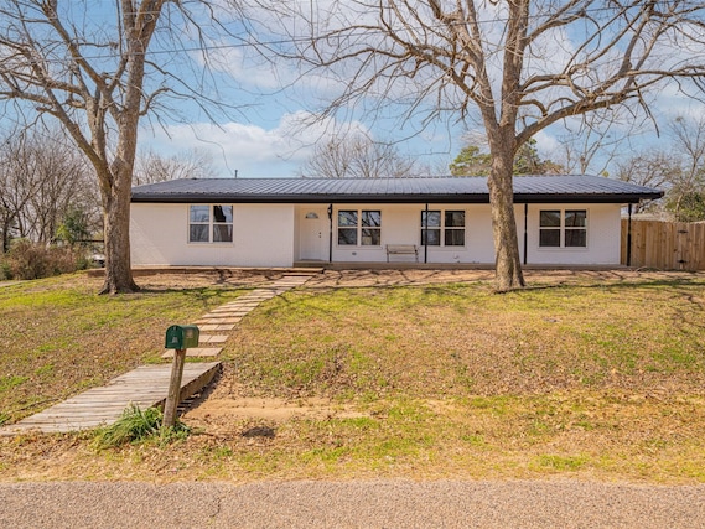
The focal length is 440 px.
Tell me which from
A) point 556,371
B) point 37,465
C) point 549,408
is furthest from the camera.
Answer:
point 556,371

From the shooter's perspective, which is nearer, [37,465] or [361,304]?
[37,465]

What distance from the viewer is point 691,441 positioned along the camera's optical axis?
3.75 metres

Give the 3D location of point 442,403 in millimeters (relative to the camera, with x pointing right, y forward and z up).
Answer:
(978, 4783, -1500)

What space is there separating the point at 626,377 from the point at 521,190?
1005 centimetres

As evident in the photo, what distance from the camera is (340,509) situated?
2.61 m

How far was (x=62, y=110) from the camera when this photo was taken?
30.0ft

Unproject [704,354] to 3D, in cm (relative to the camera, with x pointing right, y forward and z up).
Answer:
(461, 580, -118)

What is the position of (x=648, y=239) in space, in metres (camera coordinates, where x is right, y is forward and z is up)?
(9.82, 14.67, 0.82)

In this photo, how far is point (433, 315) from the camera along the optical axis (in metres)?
7.69

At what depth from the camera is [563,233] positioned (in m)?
14.6

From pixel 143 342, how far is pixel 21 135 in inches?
225

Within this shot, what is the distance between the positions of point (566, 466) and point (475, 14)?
8.19 meters

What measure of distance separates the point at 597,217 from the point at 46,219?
29020mm

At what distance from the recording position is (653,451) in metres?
3.54

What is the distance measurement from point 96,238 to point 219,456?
25.6 m

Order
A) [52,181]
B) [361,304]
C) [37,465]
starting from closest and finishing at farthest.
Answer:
[37,465]
[361,304]
[52,181]

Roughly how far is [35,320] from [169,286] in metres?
3.48

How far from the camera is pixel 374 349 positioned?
6.13 meters

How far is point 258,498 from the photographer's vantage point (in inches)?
108

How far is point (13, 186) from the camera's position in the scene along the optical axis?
24737mm

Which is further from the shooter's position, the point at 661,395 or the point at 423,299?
the point at 423,299

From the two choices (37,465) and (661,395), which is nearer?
(37,465)
